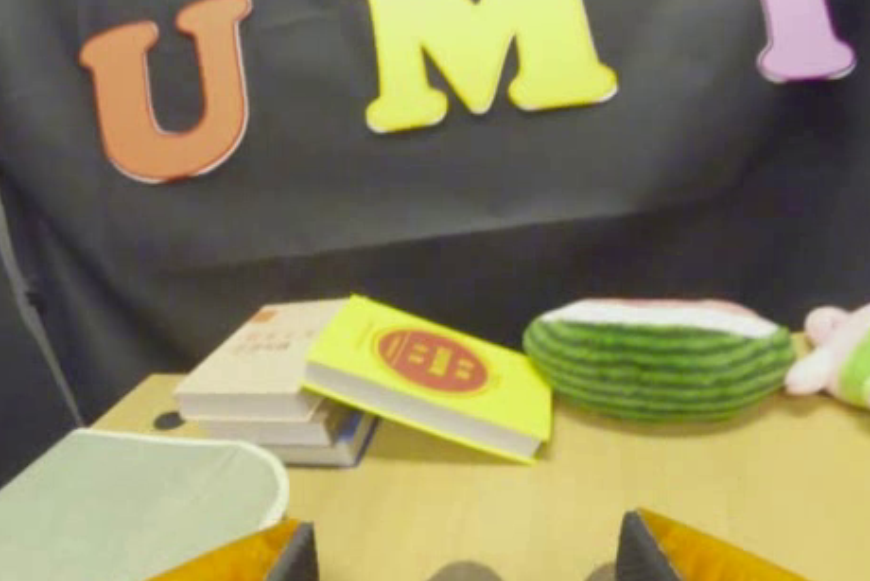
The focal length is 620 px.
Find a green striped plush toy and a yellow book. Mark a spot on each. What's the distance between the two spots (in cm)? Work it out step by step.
Green striped plush toy: at (645, 360), depth ≈ 61.0 cm
Yellow book: at (394, 364), depth ≈ 65.8 cm
Difference across the image ≈ 26.0 cm
Depth difference = 65.8 − 61.0 = 4.8 cm
Straight-line distance = √(difference across the image² + depth difference²) = √(26.0² + 4.8²) = 26.4 cm
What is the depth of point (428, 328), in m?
0.769
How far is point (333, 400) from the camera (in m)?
0.672
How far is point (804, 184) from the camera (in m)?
0.837
